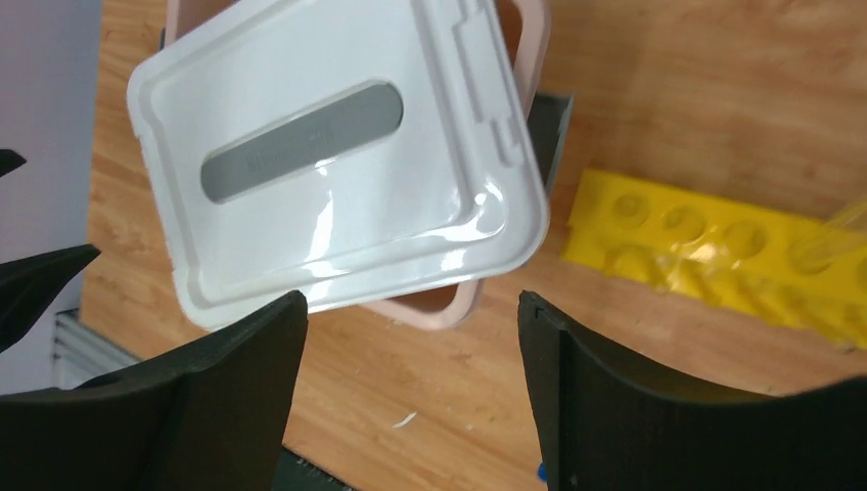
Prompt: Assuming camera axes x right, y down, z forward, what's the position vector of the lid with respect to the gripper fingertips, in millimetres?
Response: [-57, -99, 121]

